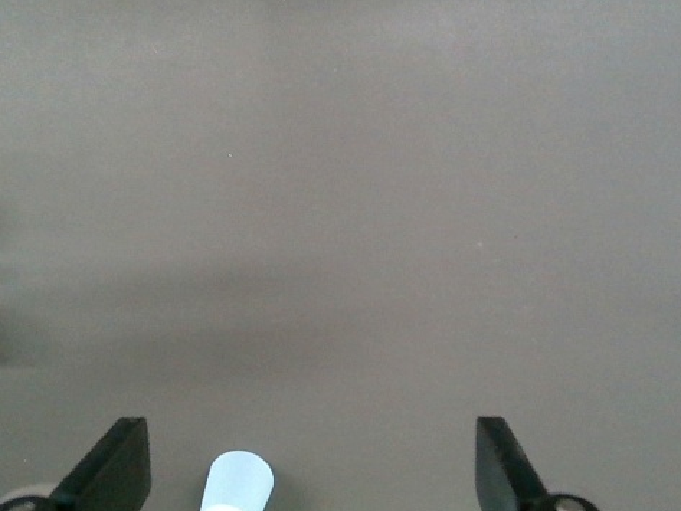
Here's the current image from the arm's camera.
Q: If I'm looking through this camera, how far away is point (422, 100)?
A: 0.536 meters
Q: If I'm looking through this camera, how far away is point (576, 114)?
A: 0.535 meters
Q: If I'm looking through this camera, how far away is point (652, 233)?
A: 0.566 meters
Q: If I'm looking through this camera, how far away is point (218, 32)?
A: 0.524 meters
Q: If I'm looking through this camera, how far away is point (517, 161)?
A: 0.550 meters
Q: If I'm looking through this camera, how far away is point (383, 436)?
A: 0.640 meters
